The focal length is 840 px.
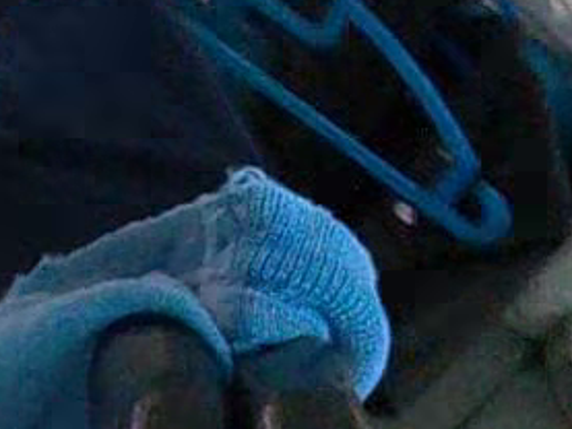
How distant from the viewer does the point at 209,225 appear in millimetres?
109

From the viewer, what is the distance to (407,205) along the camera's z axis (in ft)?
2.003

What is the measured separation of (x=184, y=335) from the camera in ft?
0.292

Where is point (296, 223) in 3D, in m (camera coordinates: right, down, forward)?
(0.001, 0.001, 0.103)

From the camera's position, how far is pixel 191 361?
0.271 ft

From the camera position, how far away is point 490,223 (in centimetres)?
58.5

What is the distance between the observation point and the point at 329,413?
0.244ft

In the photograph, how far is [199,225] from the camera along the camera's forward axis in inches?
4.34

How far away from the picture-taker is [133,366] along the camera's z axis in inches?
3.19

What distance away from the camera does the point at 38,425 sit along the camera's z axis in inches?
3.97
